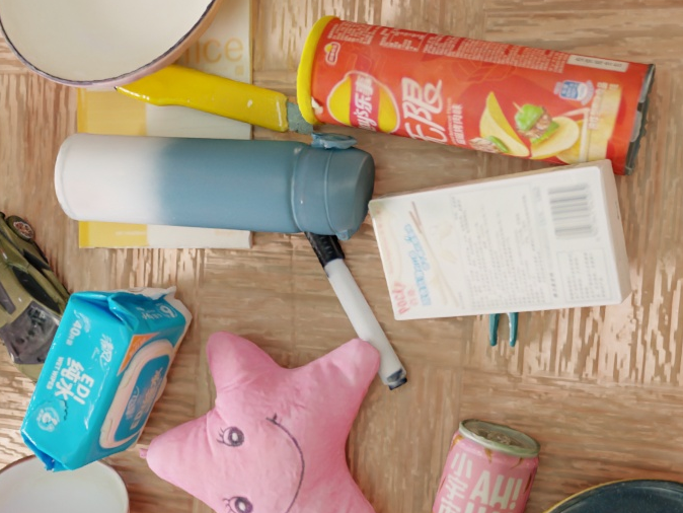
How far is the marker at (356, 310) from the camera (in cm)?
64.8
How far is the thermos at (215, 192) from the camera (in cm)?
64.0
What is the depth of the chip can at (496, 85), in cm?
59.1
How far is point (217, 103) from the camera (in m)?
0.657
